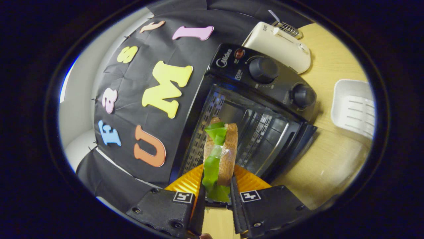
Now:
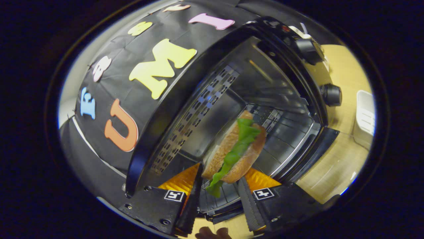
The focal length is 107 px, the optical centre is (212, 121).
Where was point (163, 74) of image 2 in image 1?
[171, 95]
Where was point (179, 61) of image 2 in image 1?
[181, 80]
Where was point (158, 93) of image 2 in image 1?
[173, 113]
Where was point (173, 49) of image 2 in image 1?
[171, 70]
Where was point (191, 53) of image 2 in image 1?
[189, 70]
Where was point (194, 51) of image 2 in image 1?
[191, 67]
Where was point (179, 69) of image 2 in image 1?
[183, 88]
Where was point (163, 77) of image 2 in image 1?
[172, 98]
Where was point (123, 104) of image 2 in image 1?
[145, 128]
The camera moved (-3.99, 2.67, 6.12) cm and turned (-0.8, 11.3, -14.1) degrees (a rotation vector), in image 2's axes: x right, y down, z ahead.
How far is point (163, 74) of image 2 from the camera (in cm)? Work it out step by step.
Match in image 1: (171, 95)
Lens distortion: too large to triangulate
Depth by eye ≈ 44.0 cm
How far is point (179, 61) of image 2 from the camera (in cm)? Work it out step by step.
Match in image 1: (181, 80)
Lens distortion: too large to triangulate
Depth by eye ≈ 42.9 cm
